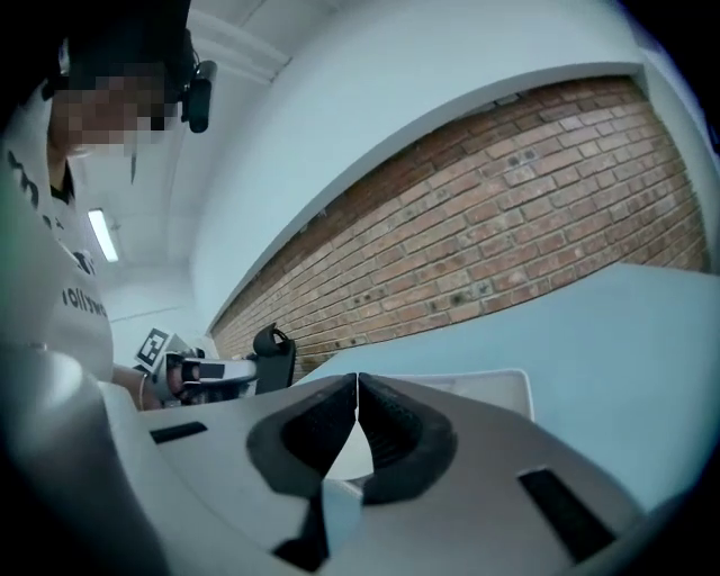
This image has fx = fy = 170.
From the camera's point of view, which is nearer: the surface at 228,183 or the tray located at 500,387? The tray located at 500,387
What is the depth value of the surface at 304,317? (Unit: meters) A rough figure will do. 1.00m
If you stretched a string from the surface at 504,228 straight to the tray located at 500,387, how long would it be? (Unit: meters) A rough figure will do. 0.51m
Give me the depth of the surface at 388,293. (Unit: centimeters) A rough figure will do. 69cm
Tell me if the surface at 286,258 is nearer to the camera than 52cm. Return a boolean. False
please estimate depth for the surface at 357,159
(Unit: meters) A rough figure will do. 0.52m
